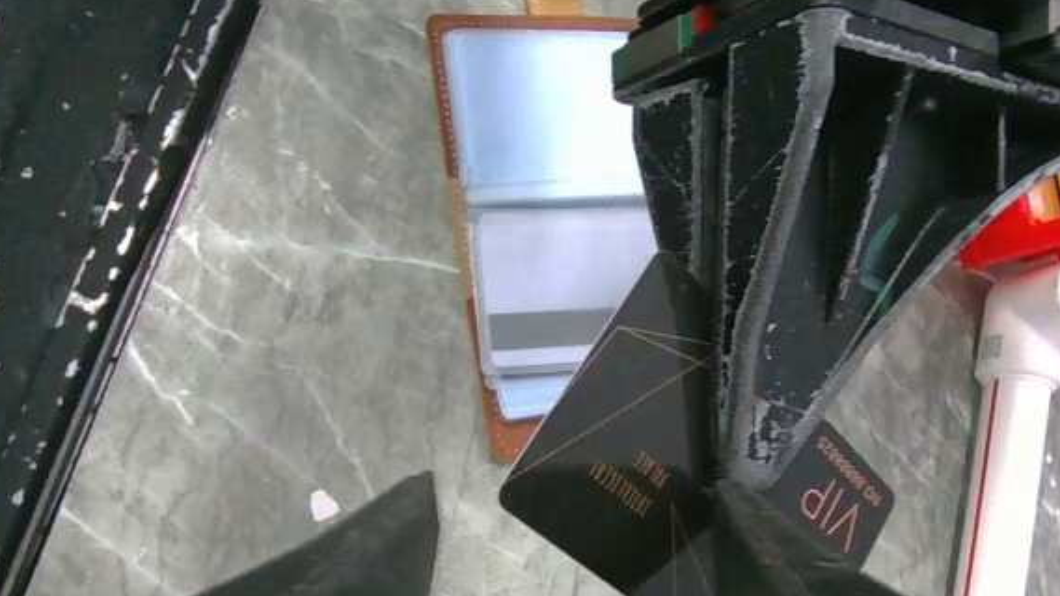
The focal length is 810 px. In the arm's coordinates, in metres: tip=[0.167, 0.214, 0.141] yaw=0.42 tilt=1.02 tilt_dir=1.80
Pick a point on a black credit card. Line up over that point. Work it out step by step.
Black credit card: pixel (630, 457)
Spot straight below the gripper: (570, 501)
Error right in the picture ~ 0.009 m
Error up in the picture ~ 0.008 m
Picture right, in the arm's axes = (cos(yaw), sin(yaw)) = (cos(0.42), sin(0.42)) = (0.913, 0.408)
Picture up, in the arm's axes = (-sin(yaw), cos(yaw)) = (-0.408, 0.913)
Move = error right * picture right + error up * picture up = 0.009 * (0.913, 0.408) + 0.008 * (-0.408, 0.913) = (0.005, 0.011) m
New position = tip + move = (0.167, 0.214) + (0.005, 0.011) = (0.172, 0.225) m
Length of the move = sqrt(0.005**2 + 0.011**2) = 0.012 m
Lined up to begin with (within 0.02 m)? 0.012 < 0.02, so yes
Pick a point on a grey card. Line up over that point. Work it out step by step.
Grey card: pixel (548, 332)
Spot straight below the gripper: (570, 501)
Error right in the picture ~ 0.025 m, after correcting for the viewing angle (in raw pixels, the point is left of the landing spot)
Error up in the picture ~ 0.059 m
Picture right, in the arm's axes = (cos(yaw), sin(yaw)) = (cos(0.42), sin(0.42)) = (0.913, 0.408)
Picture up, in the arm's axes = (-sin(yaw), cos(yaw)) = (-0.408, 0.913)
Move = error right * picture right + error up * picture up = 0.025 * (0.913, 0.408) + 0.059 * (-0.408, 0.913) = (-0.001, 0.064) m
New position = tip + move = (0.167, 0.214) + (-0.001, 0.064) = (0.166, 0.278) m
Length of the move = sqrt((-0.001)**2 + 0.064**2) = 0.064 m
Lined up to begin with (within 0.02 m)? 0.064 >= 0.02, so no
